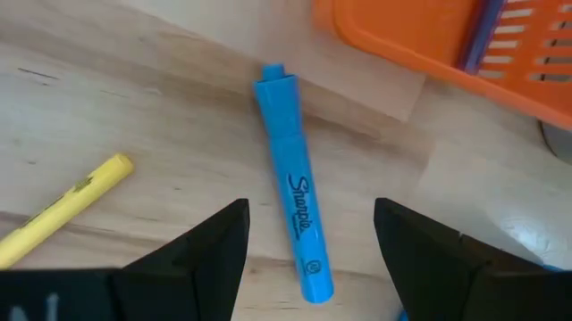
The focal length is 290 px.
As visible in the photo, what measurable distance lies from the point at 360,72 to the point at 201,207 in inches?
3.86

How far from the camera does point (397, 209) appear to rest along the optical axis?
9.4cm

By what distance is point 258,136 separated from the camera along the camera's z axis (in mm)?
133

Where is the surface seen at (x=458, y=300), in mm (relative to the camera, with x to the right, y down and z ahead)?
(37, 30, 63)

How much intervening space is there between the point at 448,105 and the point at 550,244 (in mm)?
165

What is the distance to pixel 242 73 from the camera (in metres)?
0.122

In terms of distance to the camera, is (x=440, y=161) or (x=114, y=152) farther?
(x=440, y=161)

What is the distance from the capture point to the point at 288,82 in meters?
0.114

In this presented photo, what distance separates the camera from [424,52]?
0.465ft

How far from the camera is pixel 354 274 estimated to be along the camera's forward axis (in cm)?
17.6

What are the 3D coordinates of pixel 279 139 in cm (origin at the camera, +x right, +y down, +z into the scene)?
(-0.4, -1.0, 12.1)

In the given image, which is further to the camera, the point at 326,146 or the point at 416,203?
the point at 416,203

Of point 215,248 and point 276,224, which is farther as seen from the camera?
point 276,224

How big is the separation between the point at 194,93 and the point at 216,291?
0.264 feet

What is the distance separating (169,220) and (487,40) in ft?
0.583

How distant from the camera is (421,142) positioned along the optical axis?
0.159m

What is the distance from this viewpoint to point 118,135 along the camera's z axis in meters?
0.116
